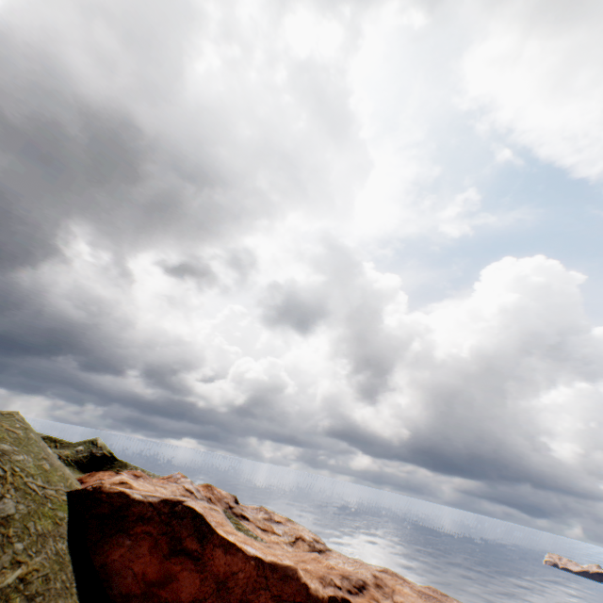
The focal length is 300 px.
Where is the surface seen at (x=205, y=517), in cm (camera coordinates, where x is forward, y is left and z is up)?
(2644, 839, -1896)

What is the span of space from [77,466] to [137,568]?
23137 mm

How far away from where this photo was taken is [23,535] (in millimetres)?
19531

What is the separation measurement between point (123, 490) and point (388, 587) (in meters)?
33.6

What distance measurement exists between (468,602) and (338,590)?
65799mm

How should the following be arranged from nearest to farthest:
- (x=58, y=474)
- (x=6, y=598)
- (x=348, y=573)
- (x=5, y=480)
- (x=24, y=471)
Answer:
(x=6, y=598), (x=5, y=480), (x=24, y=471), (x=58, y=474), (x=348, y=573)

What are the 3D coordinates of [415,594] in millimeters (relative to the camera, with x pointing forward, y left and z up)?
(37188, -14003, -36200)

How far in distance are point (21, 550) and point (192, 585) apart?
11832mm

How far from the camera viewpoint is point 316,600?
2792 centimetres

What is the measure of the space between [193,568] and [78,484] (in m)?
13.0

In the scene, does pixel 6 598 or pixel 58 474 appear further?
pixel 58 474

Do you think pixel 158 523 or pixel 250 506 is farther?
pixel 250 506

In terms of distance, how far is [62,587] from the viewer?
1931 centimetres

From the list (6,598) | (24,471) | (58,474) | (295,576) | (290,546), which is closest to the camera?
(6,598)

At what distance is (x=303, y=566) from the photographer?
105 ft

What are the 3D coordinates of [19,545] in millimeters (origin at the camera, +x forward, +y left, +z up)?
(18938, 17724, -15357)

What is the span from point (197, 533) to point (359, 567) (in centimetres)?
2585

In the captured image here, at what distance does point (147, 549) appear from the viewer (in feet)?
77.7

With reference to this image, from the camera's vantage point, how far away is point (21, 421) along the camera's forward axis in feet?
89.4

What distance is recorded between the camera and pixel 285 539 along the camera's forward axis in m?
42.5

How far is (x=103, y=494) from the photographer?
83.3 feet

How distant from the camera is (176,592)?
22.8 meters

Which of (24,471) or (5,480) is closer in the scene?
(5,480)
